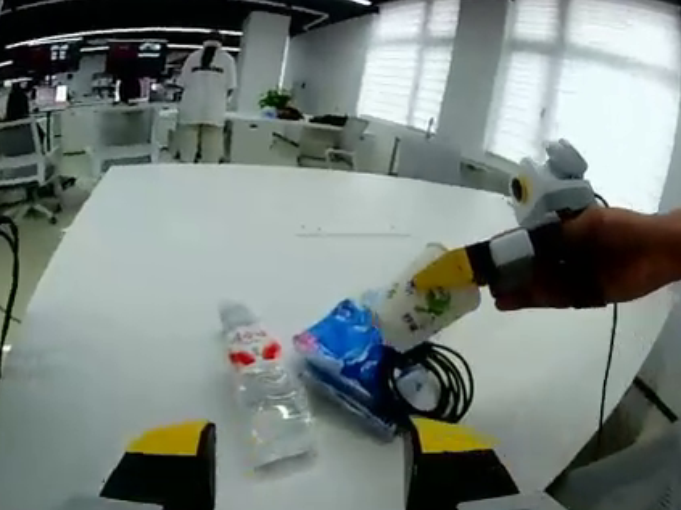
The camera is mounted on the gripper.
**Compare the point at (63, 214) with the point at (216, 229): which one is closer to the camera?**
point at (216, 229)

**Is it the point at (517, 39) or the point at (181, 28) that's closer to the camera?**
point at (517, 39)

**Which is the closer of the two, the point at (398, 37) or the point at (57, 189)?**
point at (57, 189)

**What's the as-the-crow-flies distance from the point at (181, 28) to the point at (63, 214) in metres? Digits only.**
4.67

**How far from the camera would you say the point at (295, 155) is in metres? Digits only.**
3.88

